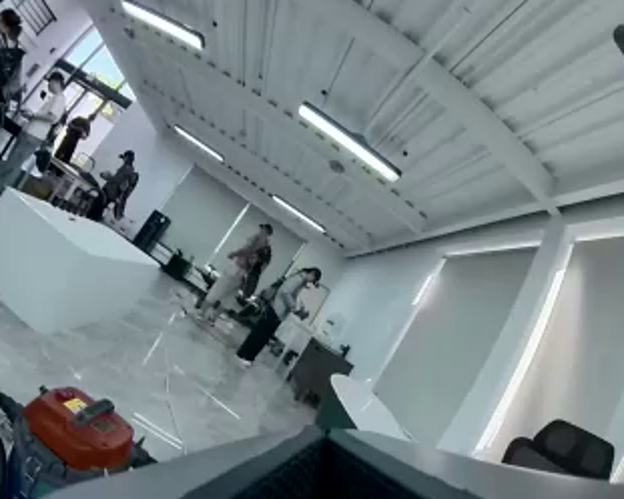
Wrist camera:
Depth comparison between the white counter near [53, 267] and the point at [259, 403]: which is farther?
The point at [259, 403]
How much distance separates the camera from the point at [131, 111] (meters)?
About 4.808 m
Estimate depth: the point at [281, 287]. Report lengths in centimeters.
About 378.6 cm
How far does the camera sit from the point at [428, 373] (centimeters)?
About 271.0 cm
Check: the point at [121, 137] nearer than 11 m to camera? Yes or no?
Yes
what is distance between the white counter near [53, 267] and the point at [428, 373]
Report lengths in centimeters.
About 314.5 cm
